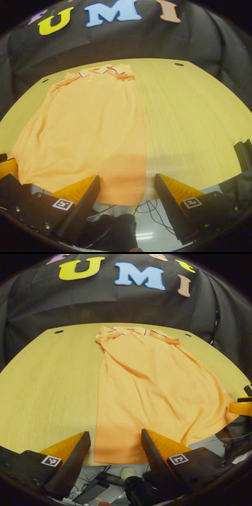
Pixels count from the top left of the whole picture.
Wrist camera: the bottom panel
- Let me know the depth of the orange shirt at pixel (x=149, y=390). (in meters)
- 0.23 meters
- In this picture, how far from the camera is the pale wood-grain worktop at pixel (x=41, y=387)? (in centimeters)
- 22 centimeters
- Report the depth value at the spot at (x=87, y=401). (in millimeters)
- 207 millimeters
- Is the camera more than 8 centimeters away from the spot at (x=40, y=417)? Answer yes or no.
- yes
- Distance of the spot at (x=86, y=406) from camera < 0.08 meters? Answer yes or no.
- no
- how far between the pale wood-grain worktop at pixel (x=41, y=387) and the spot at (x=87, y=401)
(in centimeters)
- 13 centimeters
